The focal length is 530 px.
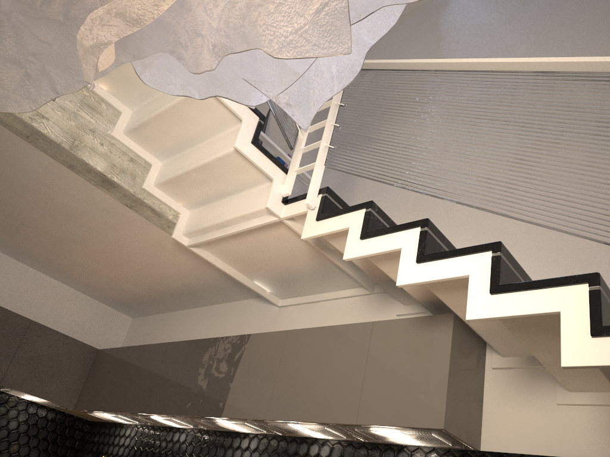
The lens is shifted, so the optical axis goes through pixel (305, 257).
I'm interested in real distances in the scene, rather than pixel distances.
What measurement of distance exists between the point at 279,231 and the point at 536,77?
4.92 feet

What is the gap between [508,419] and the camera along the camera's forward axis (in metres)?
2.38

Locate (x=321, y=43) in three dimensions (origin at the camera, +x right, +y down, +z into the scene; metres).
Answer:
(0.02, -0.22, 0.54)

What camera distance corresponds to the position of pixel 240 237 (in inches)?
123

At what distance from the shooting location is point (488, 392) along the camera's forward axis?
2506 mm

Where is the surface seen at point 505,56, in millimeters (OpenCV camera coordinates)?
(1367, -1370, 3598)

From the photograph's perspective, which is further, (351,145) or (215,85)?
(351,145)

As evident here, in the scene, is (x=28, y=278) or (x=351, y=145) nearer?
(x=351, y=145)

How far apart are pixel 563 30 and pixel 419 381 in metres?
2.52

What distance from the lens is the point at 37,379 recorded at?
162 inches

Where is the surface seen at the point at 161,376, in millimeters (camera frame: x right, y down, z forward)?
(-1011, 841, 3708)

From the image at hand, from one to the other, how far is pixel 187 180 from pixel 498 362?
6.32 ft

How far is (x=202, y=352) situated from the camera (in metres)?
3.53

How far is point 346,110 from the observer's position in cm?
274

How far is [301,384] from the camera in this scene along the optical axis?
281cm

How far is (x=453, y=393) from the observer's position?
90.0 inches

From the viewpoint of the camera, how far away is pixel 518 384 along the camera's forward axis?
243 cm

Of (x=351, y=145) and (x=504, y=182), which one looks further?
(x=351, y=145)

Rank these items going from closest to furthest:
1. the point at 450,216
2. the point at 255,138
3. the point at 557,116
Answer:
the point at 557,116 < the point at 255,138 < the point at 450,216

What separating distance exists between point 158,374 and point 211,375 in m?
0.61

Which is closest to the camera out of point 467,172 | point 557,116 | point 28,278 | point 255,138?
point 557,116

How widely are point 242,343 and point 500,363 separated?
1543 millimetres

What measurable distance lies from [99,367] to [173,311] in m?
0.77
